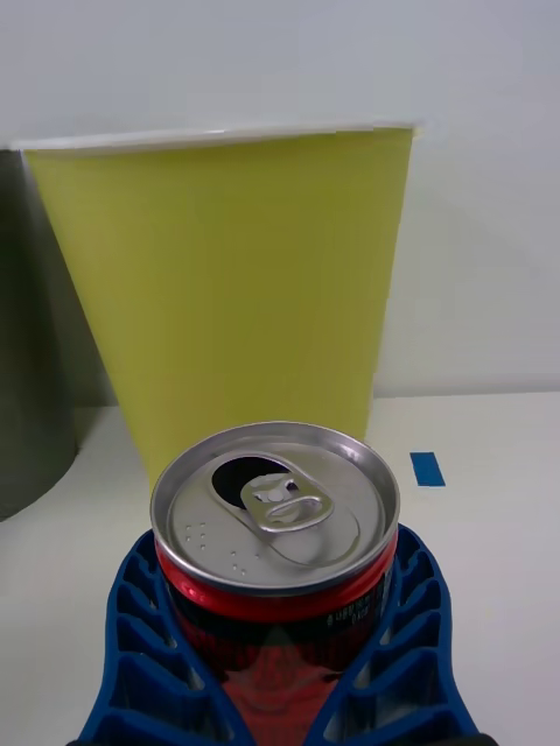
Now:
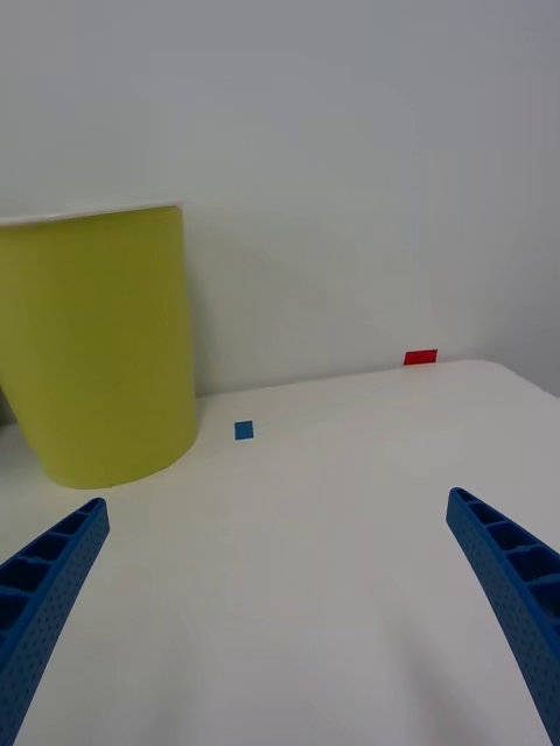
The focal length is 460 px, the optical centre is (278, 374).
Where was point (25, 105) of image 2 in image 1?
out of view
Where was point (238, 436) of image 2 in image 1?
[420, 479]
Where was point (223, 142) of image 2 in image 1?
[460, 25]
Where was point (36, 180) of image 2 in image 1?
[171, 80]
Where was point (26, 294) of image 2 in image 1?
[171, 271]
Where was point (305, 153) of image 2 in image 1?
out of view
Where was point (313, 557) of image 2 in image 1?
out of view
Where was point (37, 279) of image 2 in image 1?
[194, 247]
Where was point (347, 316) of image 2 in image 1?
out of view
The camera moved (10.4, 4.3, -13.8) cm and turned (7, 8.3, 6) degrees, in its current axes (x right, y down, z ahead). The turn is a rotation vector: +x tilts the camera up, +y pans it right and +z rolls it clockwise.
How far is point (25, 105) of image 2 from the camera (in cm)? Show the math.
In image 1: out of view, so can't triangulate
Estimated depth ≈ 42.7 cm
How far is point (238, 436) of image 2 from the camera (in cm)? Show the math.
In image 1: (420, 479)
Lens distortion: small
Corrected for the turn = (420, 479) rotated by (-7, -8.3, -6) degrees = (366, 523)
Parallax in x = 366 - 238 = 128 px
Pixels from centre = 366 - 278 = 88 px
Depth = (focal length × move right - pixels from centre × move ahead) / parallax = (460 × 10.4 - 88 × (-13.8)) / 128 = (4784 - (-1214.4)) / 128 = 5998.4 / 128 = 46.9 cm
